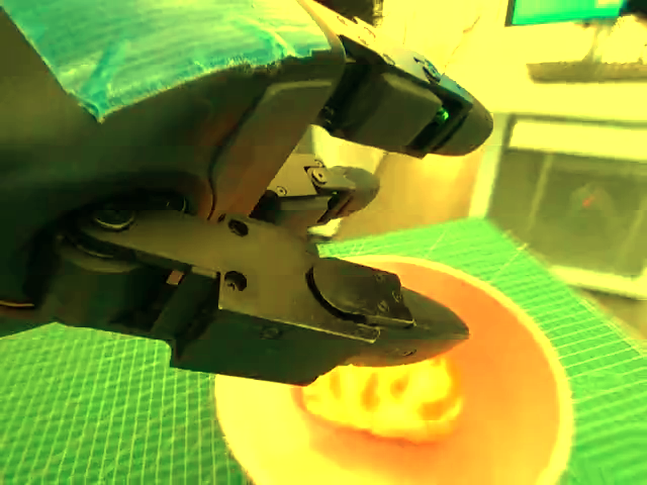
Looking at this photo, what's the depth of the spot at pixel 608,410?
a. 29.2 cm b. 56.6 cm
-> a
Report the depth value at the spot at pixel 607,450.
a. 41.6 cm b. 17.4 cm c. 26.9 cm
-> c
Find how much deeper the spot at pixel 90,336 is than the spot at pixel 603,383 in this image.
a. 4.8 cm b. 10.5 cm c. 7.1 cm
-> c
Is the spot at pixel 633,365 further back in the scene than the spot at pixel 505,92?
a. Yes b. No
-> b
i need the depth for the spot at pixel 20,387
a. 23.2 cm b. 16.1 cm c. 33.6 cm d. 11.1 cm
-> c
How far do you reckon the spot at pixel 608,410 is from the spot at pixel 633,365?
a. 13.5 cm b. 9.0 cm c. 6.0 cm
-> c
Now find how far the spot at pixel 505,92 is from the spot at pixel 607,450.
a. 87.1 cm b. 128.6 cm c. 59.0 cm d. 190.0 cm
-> a
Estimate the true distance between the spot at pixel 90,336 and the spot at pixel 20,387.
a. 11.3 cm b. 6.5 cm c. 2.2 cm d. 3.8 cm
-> b
